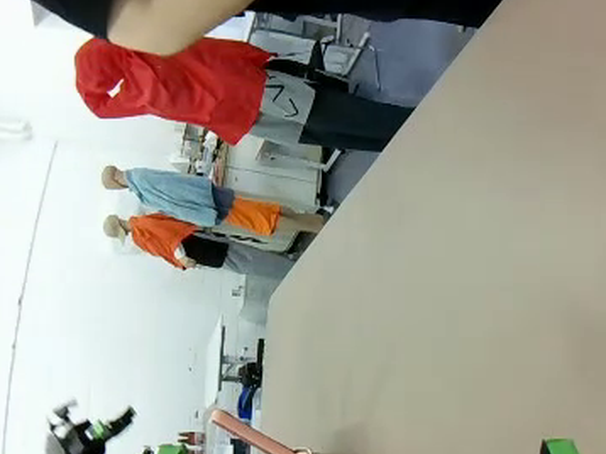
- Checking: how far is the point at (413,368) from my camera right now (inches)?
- Approx. 21.4 inches.
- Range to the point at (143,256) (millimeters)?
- Approx. 5209 millimeters.
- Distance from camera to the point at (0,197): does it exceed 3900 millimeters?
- Yes.
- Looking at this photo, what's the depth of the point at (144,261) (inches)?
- Approx. 204.9 inches.
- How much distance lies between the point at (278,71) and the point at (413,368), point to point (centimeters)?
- Approx. 225.6 centimeters.
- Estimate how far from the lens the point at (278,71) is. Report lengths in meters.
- Approx. 2.639 meters.
